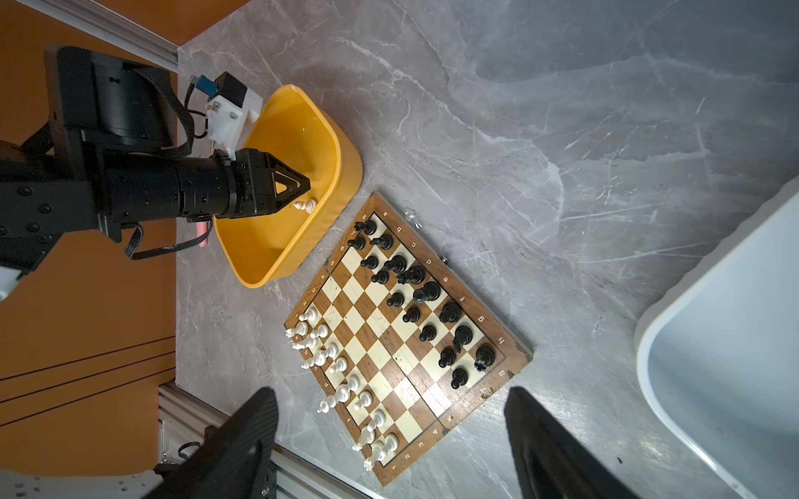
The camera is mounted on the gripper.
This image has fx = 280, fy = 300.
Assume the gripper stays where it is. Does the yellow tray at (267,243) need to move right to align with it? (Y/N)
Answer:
Y
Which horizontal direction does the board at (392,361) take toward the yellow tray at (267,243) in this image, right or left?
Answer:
Left
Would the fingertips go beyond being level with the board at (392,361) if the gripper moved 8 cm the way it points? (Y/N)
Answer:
N
